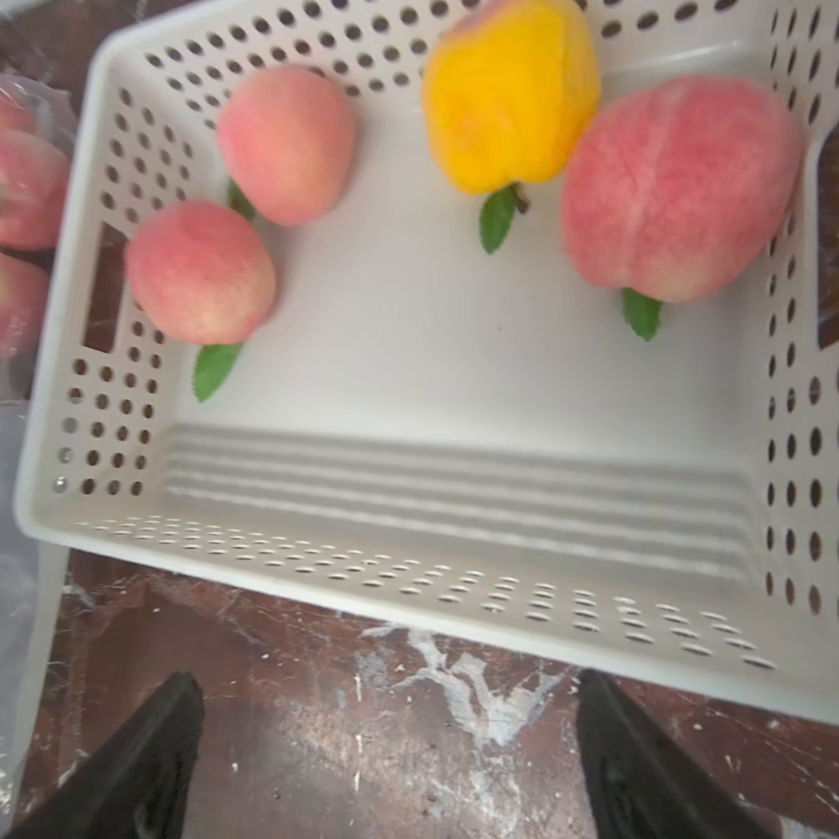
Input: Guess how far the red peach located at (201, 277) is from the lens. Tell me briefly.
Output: About 9.3 inches from the camera.
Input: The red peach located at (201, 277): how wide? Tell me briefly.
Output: It measures about 2.8 inches.
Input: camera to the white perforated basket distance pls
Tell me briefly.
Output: The white perforated basket sits about 9.4 inches away.
